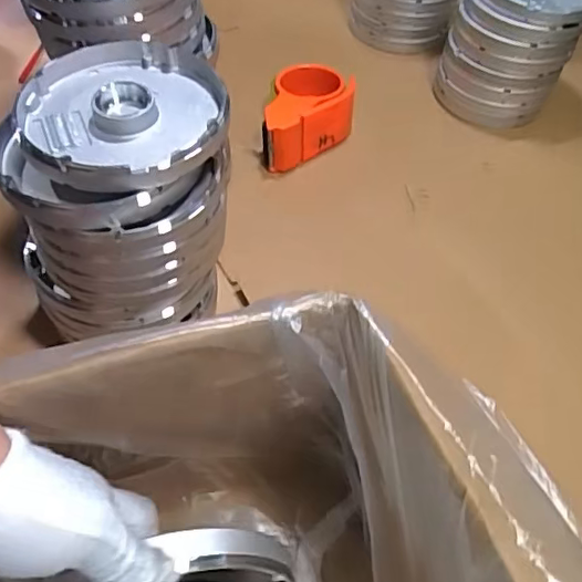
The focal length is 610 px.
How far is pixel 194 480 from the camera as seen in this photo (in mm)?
407

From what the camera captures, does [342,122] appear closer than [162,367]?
No

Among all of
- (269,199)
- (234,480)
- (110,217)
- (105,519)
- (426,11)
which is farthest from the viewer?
(426,11)

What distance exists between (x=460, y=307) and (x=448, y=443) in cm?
36.0

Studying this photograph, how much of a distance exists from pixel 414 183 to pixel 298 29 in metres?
0.322

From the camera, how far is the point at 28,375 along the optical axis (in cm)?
28.5

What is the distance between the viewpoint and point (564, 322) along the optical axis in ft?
1.892

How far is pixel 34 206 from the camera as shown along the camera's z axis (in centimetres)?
37.7

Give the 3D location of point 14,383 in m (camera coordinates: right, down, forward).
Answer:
(-0.124, 0.041, 0.284)

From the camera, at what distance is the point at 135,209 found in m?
0.383

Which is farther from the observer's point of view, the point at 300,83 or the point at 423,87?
the point at 423,87

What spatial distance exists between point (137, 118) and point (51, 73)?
79mm

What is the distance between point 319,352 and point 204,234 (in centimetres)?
16.1

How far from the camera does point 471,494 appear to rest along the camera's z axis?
0.257m

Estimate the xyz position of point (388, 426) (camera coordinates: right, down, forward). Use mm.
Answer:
(51, 69, 320)

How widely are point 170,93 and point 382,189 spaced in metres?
0.303

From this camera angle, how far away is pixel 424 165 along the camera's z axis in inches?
26.88

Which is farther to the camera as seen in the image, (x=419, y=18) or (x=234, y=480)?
(x=419, y=18)

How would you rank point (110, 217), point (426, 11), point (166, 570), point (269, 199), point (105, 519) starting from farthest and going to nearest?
1. point (426, 11)
2. point (269, 199)
3. point (110, 217)
4. point (166, 570)
5. point (105, 519)

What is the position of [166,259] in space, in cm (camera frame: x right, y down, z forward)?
(-8.3, -2.2, 41.5)

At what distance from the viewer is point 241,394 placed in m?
0.352

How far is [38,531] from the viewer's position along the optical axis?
0.245m

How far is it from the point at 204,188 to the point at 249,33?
486 millimetres
